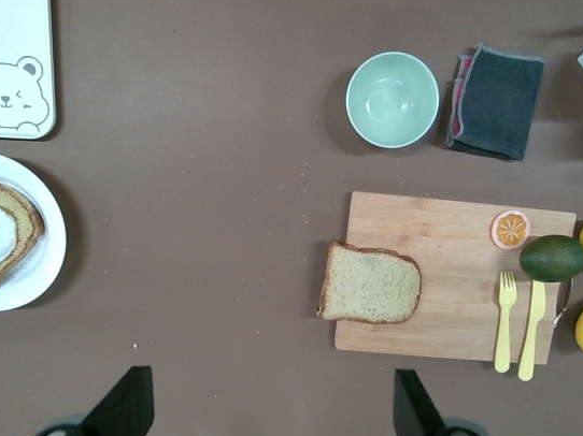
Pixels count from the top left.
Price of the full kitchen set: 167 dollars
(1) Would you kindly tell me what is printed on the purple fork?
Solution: The fork is actually yellow, and no print is visible on it.
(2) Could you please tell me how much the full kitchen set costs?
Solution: 167 dollars
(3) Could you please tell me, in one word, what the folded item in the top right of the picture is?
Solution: Cloth
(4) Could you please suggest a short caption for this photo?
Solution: Tabletop with food and kitchenware
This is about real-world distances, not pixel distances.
(5) Distance between the spot at pixel (321,271) and the spot at pixel (90,335) please
Solution: 36.5 cm
(6) What distance separates the spot at pixel (495,375) from the board at pixel (431,324)?
Solution: 14.3 cm
